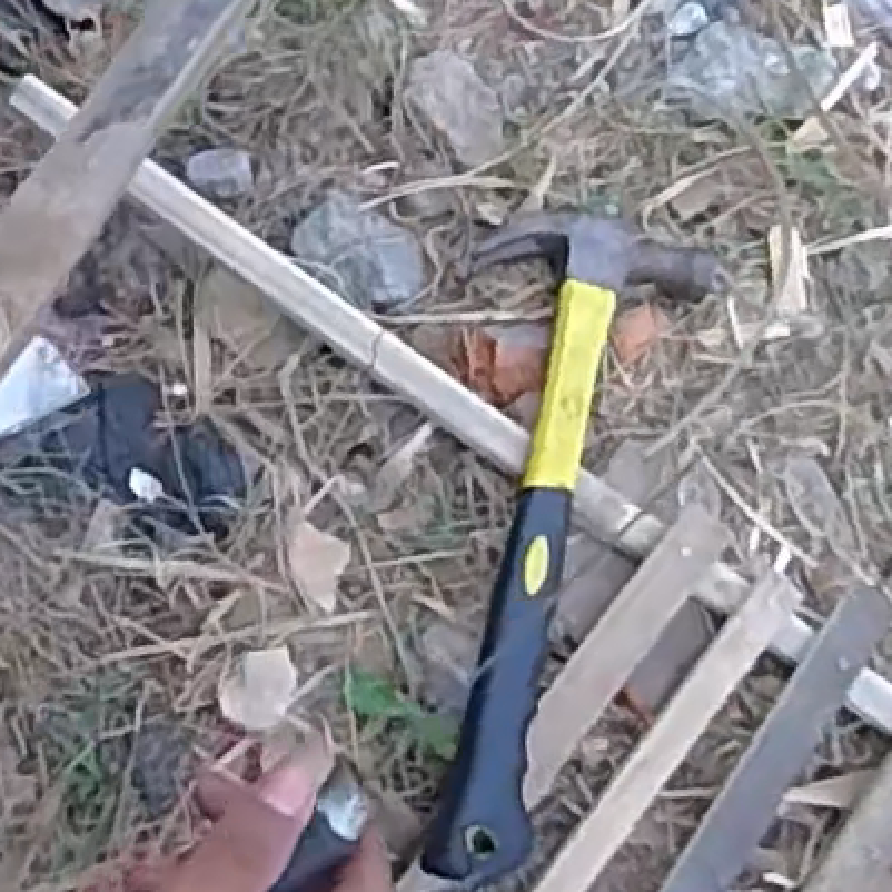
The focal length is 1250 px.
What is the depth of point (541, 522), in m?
0.46
